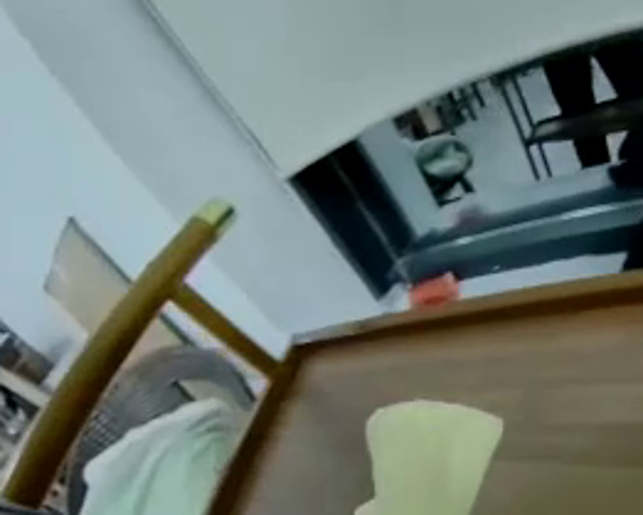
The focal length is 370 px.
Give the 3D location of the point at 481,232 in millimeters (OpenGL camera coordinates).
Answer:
(346, 69, -798)

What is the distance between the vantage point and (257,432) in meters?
0.27

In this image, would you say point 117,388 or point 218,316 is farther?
point 117,388

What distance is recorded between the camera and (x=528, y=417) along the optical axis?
137mm

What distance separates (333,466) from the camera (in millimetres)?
195

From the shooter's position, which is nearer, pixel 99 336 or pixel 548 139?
pixel 99 336

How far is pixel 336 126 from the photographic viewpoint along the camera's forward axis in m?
0.62

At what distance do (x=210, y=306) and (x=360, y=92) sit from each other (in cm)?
40.7

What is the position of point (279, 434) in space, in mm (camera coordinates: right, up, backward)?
(-35, -125, -253)

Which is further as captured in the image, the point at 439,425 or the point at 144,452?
the point at 144,452

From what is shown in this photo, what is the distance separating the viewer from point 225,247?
2.155ft

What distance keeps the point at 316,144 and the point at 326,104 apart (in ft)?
0.24

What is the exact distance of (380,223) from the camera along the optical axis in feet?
3.03

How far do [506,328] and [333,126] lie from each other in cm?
50.4

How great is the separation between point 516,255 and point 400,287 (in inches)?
10.62

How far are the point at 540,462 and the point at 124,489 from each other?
76.3 cm

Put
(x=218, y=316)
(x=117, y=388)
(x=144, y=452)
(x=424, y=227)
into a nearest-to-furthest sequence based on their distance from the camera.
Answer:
(x=218, y=316) < (x=144, y=452) < (x=117, y=388) < (x=424, y=227)

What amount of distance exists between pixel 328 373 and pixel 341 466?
8.6cm

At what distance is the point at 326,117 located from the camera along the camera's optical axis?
61.7 cm

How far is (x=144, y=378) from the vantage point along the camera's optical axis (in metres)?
0.84

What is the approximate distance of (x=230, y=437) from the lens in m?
0.66

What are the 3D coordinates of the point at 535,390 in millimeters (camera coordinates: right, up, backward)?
(98, -57, -145)

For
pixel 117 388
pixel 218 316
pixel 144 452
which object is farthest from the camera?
pixel 117 388
